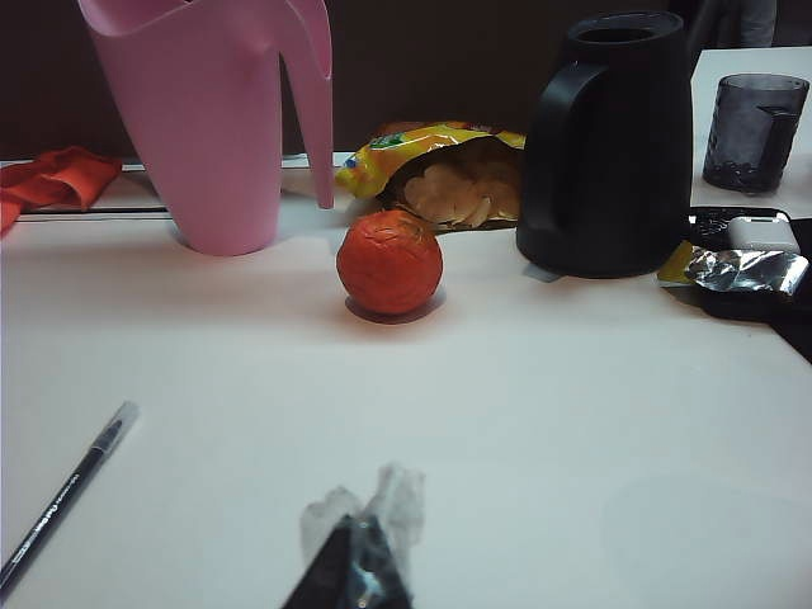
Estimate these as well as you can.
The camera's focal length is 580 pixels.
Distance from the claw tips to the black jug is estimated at 14.3 inches.
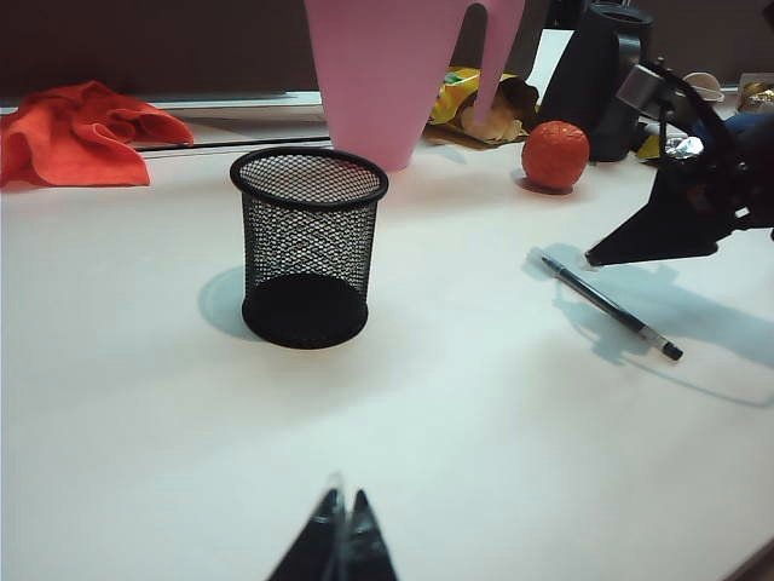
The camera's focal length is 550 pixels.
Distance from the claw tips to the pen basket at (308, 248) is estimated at 8.8 inches.
